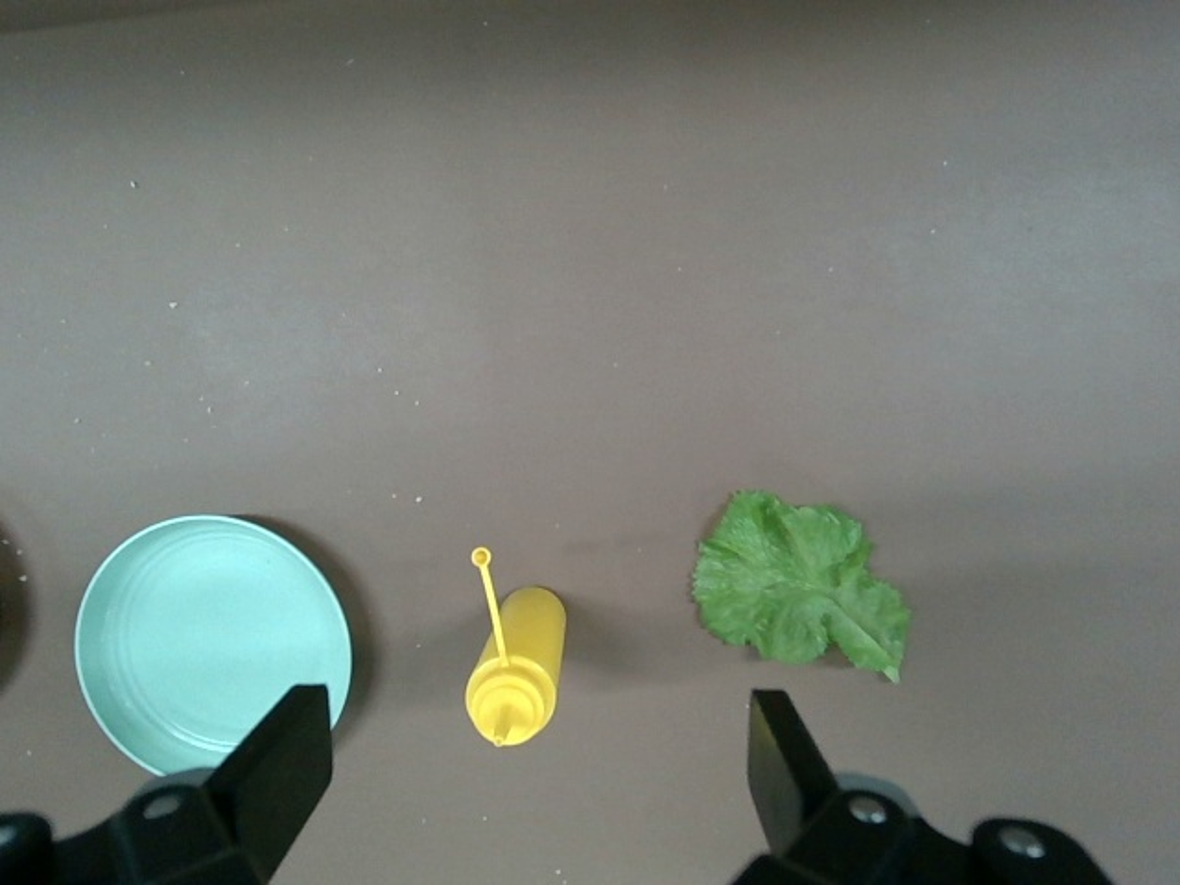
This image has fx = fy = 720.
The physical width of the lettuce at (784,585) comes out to 14.5 centimetres.
